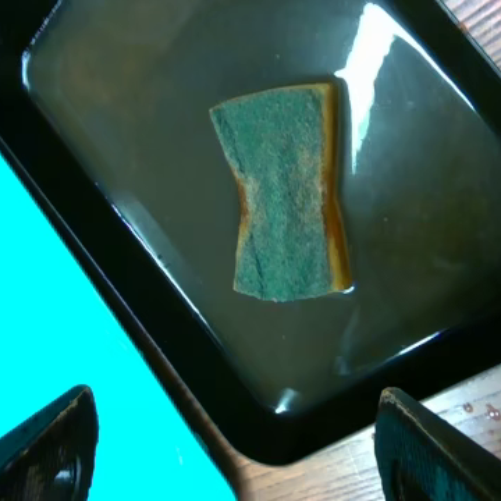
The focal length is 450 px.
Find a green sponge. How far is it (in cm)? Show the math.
Location: (283, 188)
Endpoints: (271, 89), (300, 300)
Apparent size = sqrt((300 - 271)^2 + (300 - 89)^2) = 213 px
Real size ≈ 9.3 cm
Depth = focal length * real size / apparent size = 450 * 9.3 / 213 = 19.6 cm
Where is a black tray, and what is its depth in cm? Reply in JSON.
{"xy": [461, 251], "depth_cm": 19.9}
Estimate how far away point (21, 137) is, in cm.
24.3
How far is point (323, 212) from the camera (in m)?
0.199
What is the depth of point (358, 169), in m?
0.207
